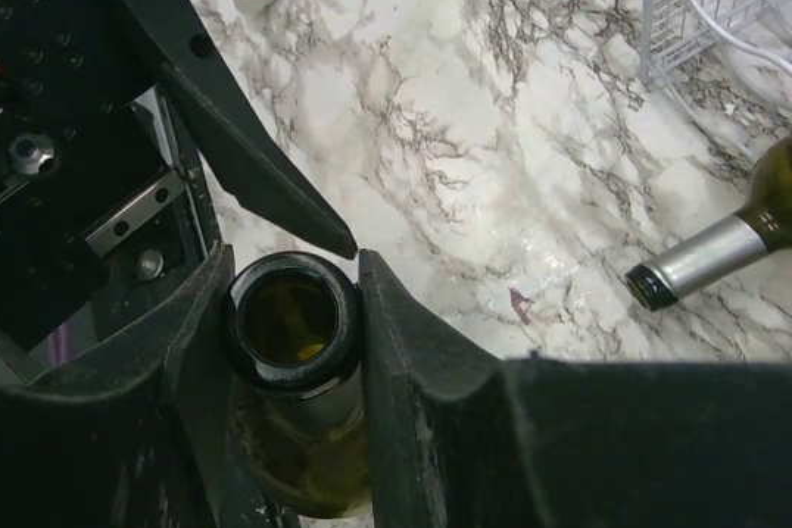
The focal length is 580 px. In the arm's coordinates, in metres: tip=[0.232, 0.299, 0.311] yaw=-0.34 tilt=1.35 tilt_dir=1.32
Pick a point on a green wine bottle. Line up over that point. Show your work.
Green wine bottle: at (293, 337)
Where the gripper would land: (489, 393)
Error right in the image ≈ 0.004 m
Error up in the image ≈ -0.022 m (measured parallel to the ground, though from here the point appears above the landing spot)
Image right, in the arm's axes = (cos(yaw), sin(yaw)) = (cos(-0.34), sin(-0.34)) = (0.943, -0.333)
Image up, in the arm's axes = (-sin(yaw), cos(yaw)) = (0.333, 0.943)
Move = error right × image right + error up × image up = 0.004 × (0.943, -0.333) + (-0.022) × (0.333, 0.943) = (-0.004, -0.022) m
Goal = tip + move = (0.232, 0.299) + (-0.004, -0.022) = (0.228, 0.277) m
Distance to move = √((-0.004)² + (-0.022)²) = 0.022 m
Lined up before moving (within 0.02 m)? 0.022 ≥ 0.02, so no
